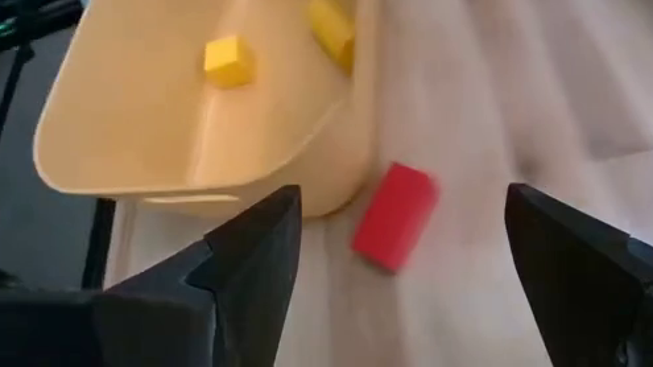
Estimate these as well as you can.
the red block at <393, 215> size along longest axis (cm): 6
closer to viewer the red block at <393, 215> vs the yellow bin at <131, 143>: red block
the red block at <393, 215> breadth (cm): 4
